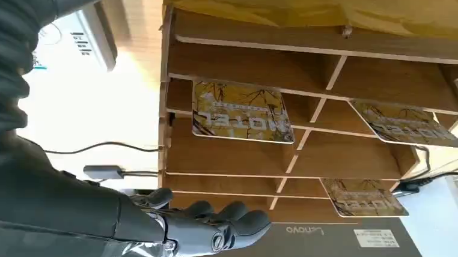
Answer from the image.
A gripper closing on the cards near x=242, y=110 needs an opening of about 53 millimeters.
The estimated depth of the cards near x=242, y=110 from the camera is 141 millimeters.
